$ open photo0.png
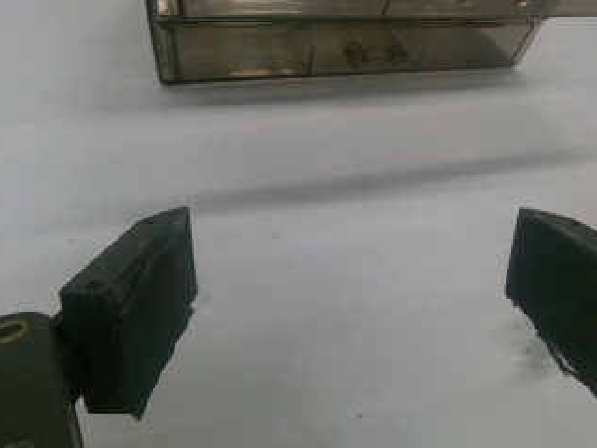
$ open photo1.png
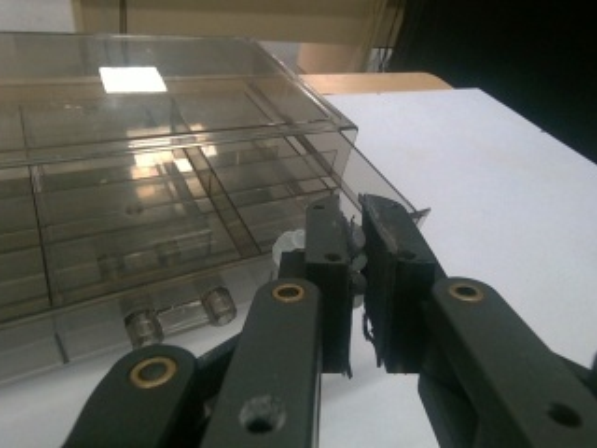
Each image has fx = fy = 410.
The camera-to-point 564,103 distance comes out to 99.5 cm.
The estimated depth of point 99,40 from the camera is 25.1 cm.
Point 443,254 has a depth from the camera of 31.2 cm.
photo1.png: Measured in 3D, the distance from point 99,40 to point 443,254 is 27.9 cm.
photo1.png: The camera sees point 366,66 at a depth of 177.7 cm.
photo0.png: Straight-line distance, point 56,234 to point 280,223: 8.7 cm.
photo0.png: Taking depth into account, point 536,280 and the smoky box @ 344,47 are 17.8 cm apart.
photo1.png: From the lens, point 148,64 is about 24.9 cm away.
